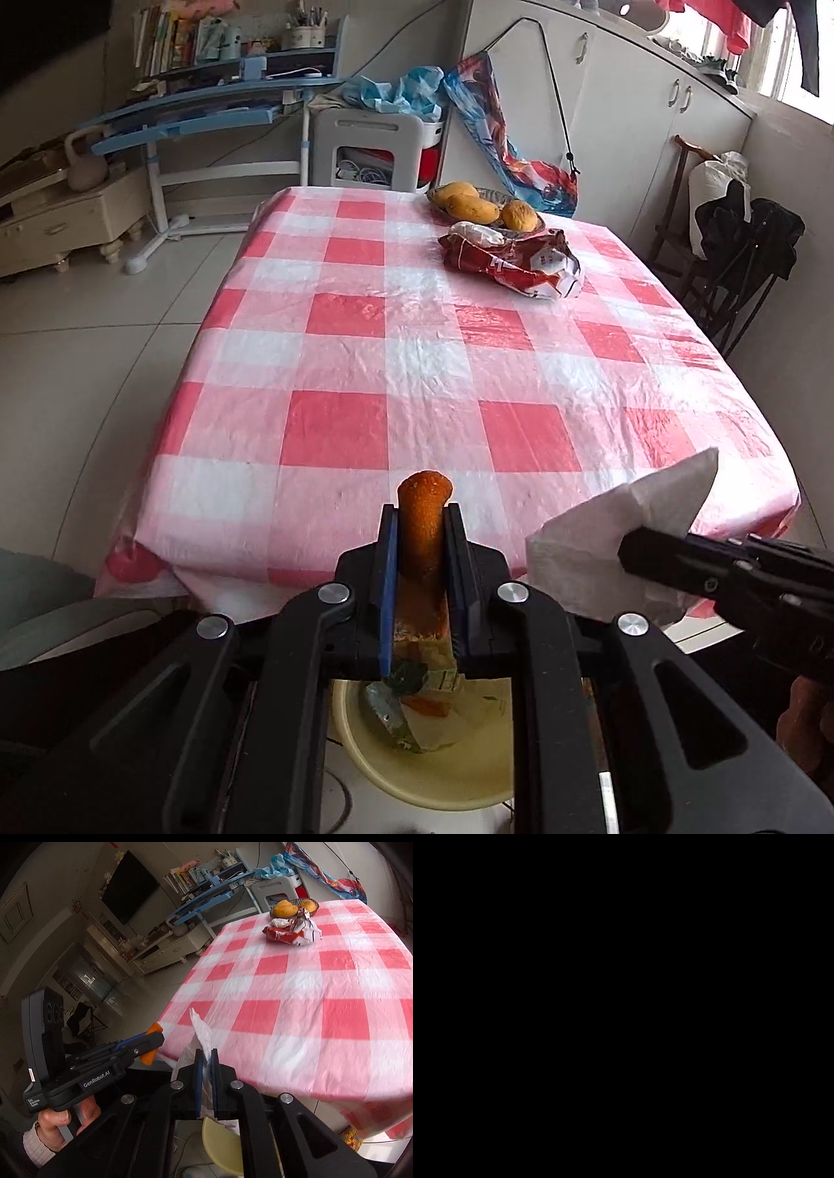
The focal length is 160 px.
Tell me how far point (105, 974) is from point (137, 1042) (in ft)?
15.84

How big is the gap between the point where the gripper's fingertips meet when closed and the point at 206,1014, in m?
0.13

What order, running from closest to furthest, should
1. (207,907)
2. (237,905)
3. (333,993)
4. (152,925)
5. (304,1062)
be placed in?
(304,1062) → (333,993) → (207,907) → (237,905) → (152,925)

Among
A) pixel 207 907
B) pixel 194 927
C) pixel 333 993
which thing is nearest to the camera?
pixel 333 993

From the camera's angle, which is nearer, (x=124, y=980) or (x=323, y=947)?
(x=323, y=947)

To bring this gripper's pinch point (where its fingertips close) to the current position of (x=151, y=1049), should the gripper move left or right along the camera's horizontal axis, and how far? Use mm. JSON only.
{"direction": "left", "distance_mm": 62}

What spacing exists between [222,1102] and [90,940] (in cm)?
487.1

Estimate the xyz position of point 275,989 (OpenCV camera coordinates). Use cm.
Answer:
(9.7, -3.7, 20.5)

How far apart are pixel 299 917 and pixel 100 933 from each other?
13.939ft

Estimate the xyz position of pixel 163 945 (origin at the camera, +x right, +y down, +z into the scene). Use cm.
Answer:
(-53.3, -87.1, 178.6)

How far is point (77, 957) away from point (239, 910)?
4.71 meters

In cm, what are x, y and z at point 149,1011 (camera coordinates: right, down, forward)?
(-58.9, -3.9, 157.4)

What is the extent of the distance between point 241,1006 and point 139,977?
3.15 metres

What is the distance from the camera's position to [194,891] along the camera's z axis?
122.5 centimetres

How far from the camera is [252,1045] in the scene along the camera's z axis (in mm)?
172

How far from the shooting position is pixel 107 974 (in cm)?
383.8

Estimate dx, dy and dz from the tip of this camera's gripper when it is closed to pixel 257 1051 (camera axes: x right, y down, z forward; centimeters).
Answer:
(5.4, 0.2, 3.2)

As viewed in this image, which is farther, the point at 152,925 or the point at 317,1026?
the point at 152,925

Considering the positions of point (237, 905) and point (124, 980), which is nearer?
point (237, 905)

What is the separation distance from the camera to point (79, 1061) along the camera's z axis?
0.14m

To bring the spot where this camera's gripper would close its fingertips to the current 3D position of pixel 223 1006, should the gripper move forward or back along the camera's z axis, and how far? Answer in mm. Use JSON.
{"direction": "forward", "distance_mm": 114}

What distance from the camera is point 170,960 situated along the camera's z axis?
1914 mm

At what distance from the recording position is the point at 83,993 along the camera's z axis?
3.66 metres

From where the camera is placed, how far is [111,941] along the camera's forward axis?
112.35 inches

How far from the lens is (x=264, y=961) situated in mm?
259

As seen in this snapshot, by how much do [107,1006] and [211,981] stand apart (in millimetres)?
3794

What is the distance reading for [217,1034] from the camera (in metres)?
0.21
